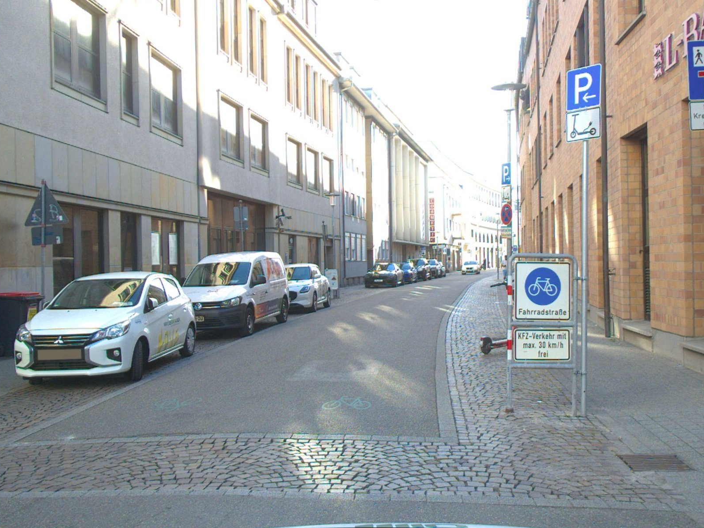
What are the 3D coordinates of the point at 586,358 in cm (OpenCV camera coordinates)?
(369, 142, 1107)

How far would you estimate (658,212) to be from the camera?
1092cm

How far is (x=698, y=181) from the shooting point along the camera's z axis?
973cm

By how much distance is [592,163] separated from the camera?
1650 centimetres

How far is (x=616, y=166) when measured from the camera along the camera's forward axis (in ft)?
43.5

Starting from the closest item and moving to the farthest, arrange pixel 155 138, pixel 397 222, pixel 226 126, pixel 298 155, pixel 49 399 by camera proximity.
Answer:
pixel 49 399, pixel 155 138, pixel 226 126, pixel 298 155, pixel 397 222

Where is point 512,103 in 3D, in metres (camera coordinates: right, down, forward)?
(3.15, -3.01, 13.87)

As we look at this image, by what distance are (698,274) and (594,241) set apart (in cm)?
669

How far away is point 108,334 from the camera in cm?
989

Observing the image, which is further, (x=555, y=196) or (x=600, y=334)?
(x=555, y=196)

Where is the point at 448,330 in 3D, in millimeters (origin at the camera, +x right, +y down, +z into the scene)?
(2129, 1394, 15593)

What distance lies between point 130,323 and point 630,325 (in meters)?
8.31

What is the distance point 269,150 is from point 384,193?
89.8 ft

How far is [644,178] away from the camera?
12.7m

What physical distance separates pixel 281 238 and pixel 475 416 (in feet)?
81.2

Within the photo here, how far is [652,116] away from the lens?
36.4 feet

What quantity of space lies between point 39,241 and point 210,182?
1028cm

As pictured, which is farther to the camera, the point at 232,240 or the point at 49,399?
the point at 232,240

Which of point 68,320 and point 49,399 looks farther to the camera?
point 68,320

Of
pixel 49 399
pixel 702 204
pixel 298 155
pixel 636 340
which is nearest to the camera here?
pixel 49 399

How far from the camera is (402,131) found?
6058 cm

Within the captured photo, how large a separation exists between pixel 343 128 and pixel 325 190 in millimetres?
6009

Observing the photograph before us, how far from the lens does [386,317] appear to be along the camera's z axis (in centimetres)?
1887
